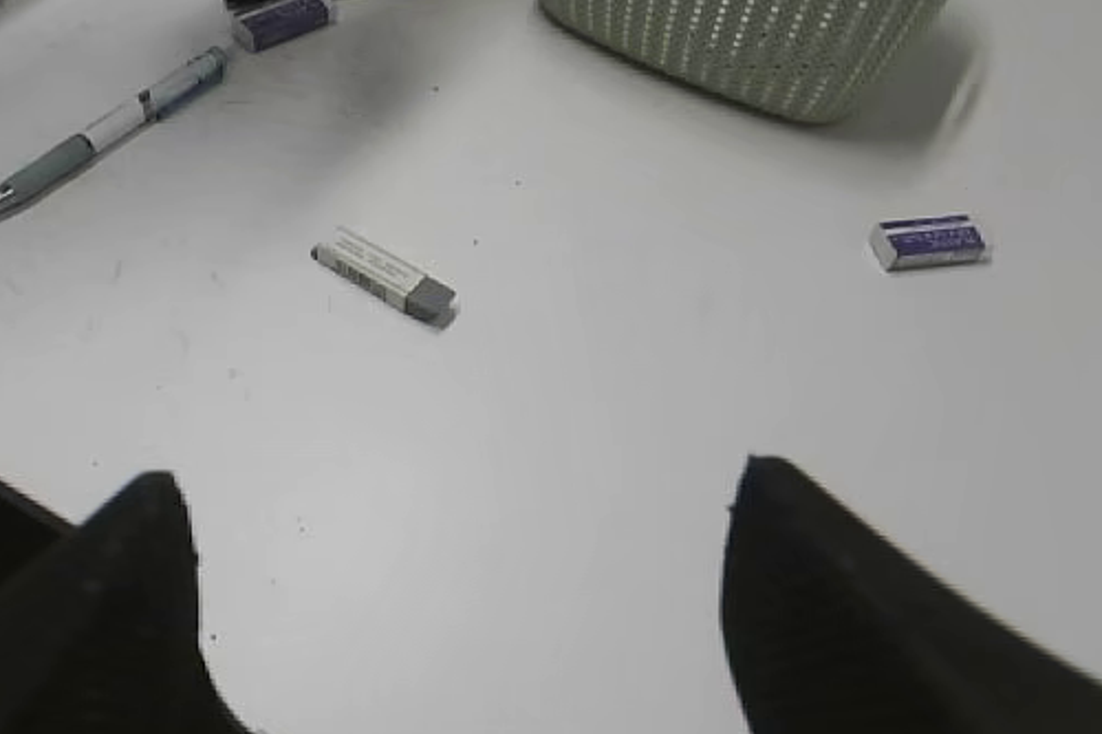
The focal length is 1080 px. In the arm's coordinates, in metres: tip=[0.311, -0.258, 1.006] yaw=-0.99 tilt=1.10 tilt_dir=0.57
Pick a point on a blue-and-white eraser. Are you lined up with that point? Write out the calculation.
Blue-and-white eraser: pixel (951, 239)
Where the gripper would land if lowered straight down: below the image
Error right in the image ≈ 0.218 m
Error up in the image ≈ 0.255 m
Image right, in the arm's axes = (cos(yaw), sin(yaw)) = (cos(-0.99), sin(-0.99)) = (0.549, -0.836)
Image up, in the arm's axes = (-sin(yaw), cos(yaw)) = (0.836, 0.549)
Move = error right · image right + error up · image up = 0.218 · (0.549, -0.836) + 0.255 · (0.836, 0.549) = (0.333, -0.042) m
Target = tip + move = (0.311, -0.258) + (0.333, -0.042) = (0.644, -0.300) m
Distance to move = √(0.333² + (-0.042)²) = 0.336 m
Lined up (within 0.02 m)? 0.336 ≥ 0.02, so no
